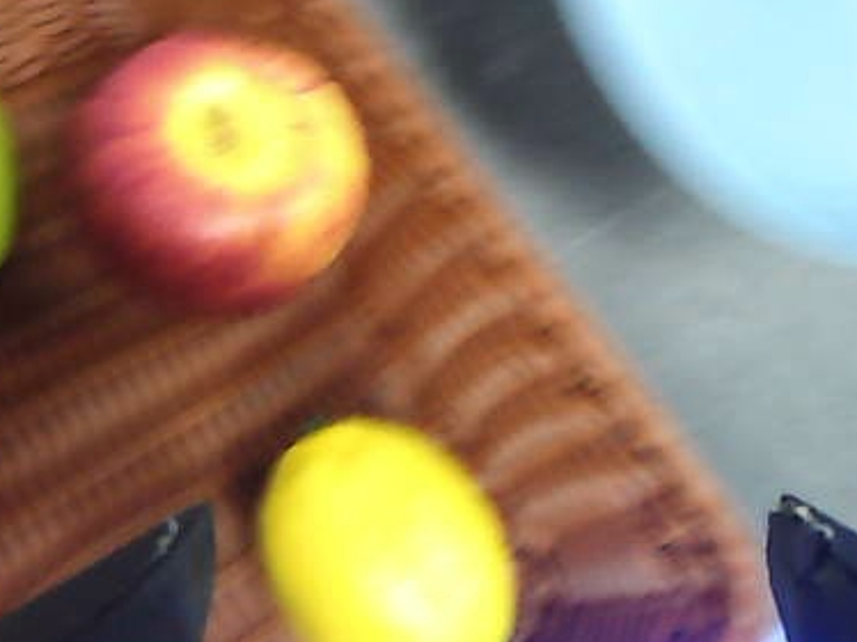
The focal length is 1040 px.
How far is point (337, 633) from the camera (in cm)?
24.7
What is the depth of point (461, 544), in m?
0.262
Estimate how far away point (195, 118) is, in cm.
25.9
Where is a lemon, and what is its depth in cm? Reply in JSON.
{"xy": [383, 551], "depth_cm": 25.2}
